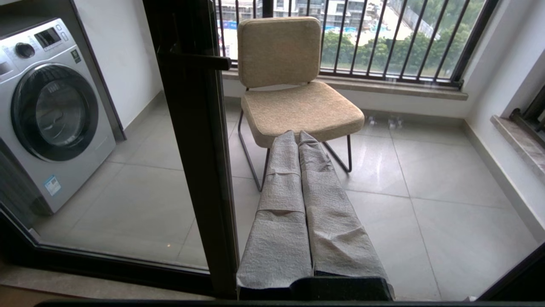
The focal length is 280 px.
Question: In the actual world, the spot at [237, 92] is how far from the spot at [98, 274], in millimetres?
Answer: 1494

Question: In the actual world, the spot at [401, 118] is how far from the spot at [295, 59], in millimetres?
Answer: 1002

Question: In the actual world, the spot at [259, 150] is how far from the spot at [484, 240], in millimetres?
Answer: 1311

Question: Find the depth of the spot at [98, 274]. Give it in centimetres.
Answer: 118.2

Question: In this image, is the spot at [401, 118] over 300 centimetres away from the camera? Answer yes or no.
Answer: no

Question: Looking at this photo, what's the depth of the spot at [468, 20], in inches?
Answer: 70.4

